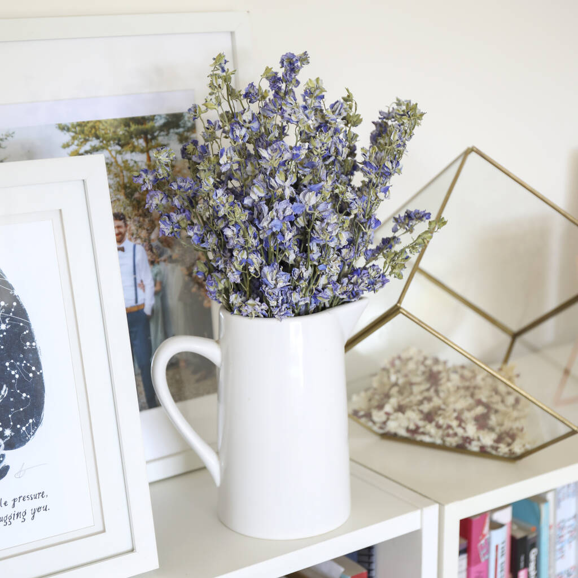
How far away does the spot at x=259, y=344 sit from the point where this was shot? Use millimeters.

870

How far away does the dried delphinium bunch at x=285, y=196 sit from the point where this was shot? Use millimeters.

823

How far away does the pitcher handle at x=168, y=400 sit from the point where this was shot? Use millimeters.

898

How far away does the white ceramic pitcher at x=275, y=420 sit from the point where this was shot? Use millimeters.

878

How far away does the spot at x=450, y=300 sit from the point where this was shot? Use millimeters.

1129

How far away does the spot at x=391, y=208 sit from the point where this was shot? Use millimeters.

1180

